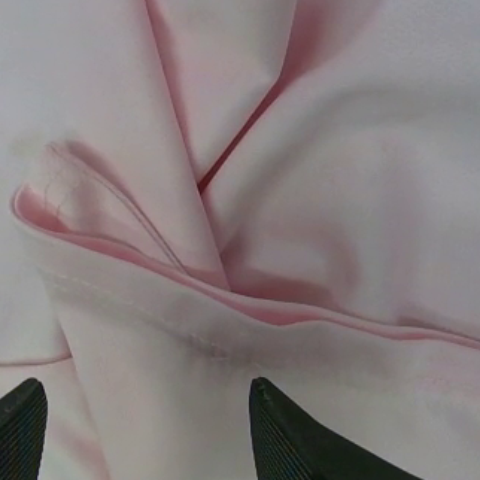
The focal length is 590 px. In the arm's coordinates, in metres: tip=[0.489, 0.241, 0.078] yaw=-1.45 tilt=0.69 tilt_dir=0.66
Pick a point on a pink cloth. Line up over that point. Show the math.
Pink cloth: at (334, 175)
Where the gripper would land: (197, 343)
Gap right in the image: about 0.036 m
Gap up in the image: about 0.051 m
Image right, in the arm's axes = (cos(yaw), sin(yaw)) = (cos(-1.45), sin(-1.45)) = (0.121, -0.993)
Image up, in the arm's axes = (-sin(yaw), cos(yaw)) = (0.993, 0.121)
Move = gap right * image right + gap up * image up = 0.036 * (0.121, -0.993) + 0.051 * (0.993, 0.121) = (0.055, -0.030) m
New position = tip + move = (0.489, 0.241) + (0.055, -0.030) = (0.544, 0.211) m
Distance to move = sqrt(0.055^2 + (-0.030)^2) = 0.063 m
Lined up already (within 0.02 m)? 0.063 >= 0.02, so no
